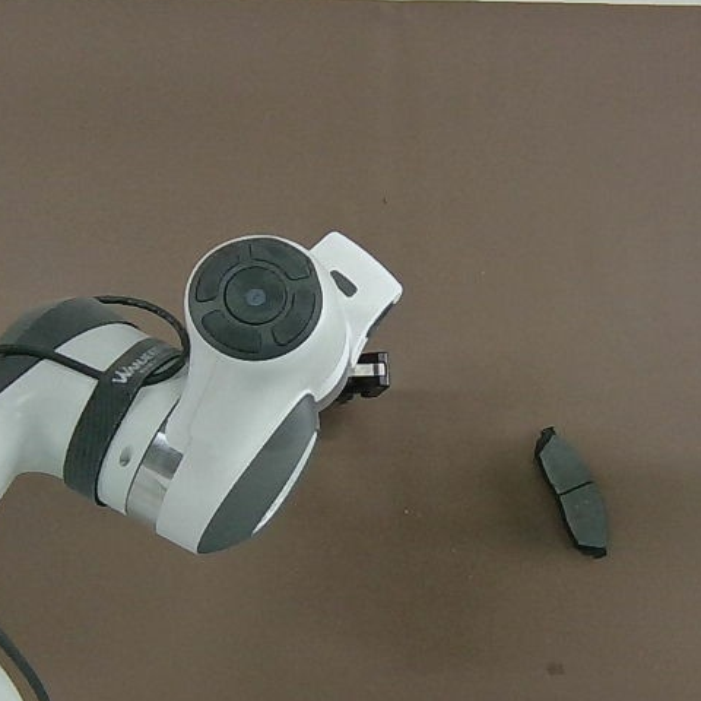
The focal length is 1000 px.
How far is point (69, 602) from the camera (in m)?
0.852
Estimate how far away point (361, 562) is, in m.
0.858
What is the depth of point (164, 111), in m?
0.914
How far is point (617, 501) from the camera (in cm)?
86.7
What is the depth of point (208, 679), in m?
0.848
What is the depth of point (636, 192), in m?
0.903
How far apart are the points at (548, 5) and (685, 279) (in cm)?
28.8
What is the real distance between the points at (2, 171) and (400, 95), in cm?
36.7
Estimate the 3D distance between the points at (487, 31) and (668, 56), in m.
0.169
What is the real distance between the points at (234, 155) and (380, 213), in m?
0.142
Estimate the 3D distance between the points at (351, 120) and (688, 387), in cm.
38.8
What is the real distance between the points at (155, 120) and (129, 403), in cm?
45.4
